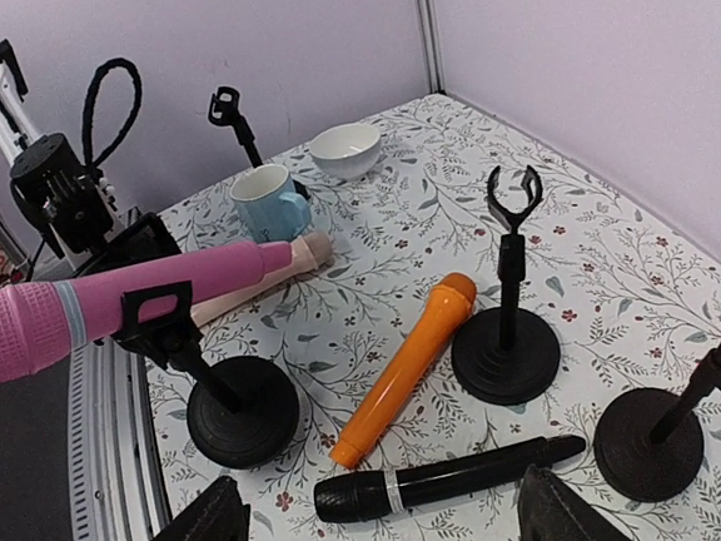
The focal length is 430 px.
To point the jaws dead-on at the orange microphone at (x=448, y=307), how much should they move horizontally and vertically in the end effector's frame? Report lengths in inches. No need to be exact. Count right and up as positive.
[3, -5]
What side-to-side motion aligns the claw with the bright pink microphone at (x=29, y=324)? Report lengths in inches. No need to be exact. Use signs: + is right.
-6
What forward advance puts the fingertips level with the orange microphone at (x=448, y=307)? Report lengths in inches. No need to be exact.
12
